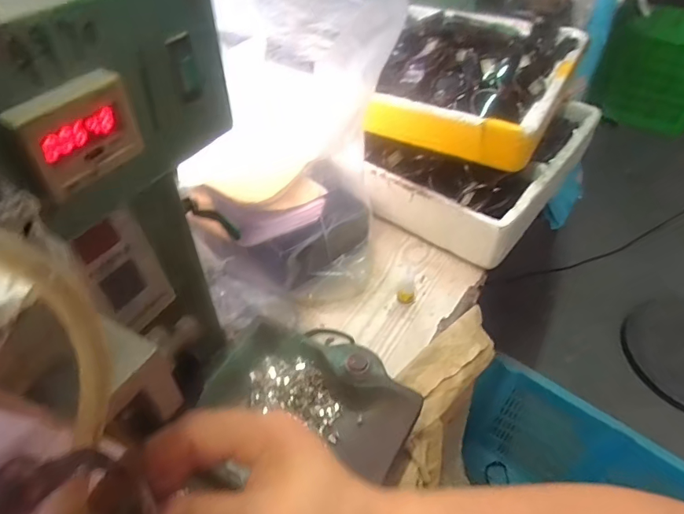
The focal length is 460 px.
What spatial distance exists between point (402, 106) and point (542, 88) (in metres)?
0.213

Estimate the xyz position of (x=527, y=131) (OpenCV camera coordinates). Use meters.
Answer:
(0.233, -0.158, 0.575)

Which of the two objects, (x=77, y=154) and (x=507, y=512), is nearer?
(x=77, y=154)

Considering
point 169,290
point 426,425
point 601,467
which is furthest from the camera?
point 601,467

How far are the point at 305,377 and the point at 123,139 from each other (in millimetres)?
287

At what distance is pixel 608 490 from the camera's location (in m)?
0.297

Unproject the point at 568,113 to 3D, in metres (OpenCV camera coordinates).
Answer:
(0.403, -0.254, 0.811)

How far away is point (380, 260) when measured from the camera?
63.6cm

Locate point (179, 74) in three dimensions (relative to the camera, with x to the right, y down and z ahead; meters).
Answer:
(-0.079, -0.089, 0.228)

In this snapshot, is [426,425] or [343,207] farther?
[343,207]

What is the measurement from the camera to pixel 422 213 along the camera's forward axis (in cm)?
62.7

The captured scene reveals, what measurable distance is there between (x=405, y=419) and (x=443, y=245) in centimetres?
28.8

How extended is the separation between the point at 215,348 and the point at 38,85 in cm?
30.3

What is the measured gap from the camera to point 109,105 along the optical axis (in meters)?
0.194

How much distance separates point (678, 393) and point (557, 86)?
178.7 cm

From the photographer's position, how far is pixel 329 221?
0.556 metres

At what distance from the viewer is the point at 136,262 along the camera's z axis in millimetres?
297

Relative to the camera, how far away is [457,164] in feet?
2.241

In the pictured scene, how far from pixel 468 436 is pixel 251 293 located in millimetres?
889

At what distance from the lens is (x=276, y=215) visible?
0.563m

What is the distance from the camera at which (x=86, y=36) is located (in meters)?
0.184

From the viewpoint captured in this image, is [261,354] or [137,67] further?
[261,354]

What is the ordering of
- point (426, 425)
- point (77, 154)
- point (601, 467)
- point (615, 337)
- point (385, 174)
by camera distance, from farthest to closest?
point (615, 337) → point (601, 467) → point (385, 174) → point (426, 425) → point (77, 154)
